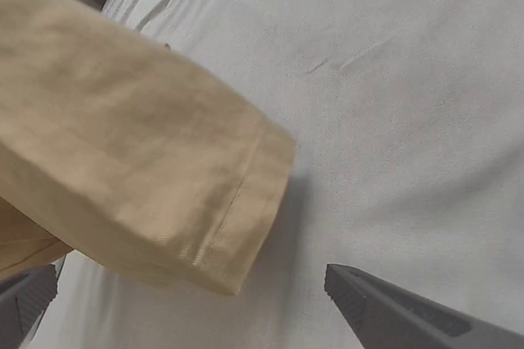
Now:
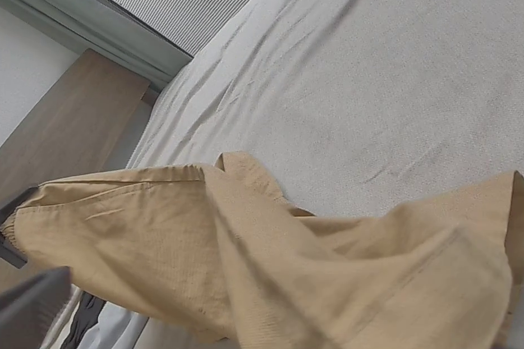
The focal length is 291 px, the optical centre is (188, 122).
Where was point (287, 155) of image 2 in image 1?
[232, 48]
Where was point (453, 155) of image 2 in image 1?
[397, 53]
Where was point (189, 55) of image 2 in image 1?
out of view
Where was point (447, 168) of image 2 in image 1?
[390, 65]
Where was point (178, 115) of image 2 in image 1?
[128, 15]
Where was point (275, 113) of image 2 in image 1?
[225, 8]
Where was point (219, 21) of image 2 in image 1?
out of view
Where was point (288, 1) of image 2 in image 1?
out of view
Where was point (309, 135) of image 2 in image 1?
[256, 29]
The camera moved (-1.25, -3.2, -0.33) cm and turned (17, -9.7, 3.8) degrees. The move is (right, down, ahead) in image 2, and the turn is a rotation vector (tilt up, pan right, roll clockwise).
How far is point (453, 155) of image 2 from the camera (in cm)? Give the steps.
Match in image 1: (397, 53)
Lens distortion: too large to triangulate
Depth ≈ 15.7 cm
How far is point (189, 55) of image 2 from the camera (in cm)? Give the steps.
Match in image 1: out of view, so can't triangulate
Depth ≈ 146.2 cm
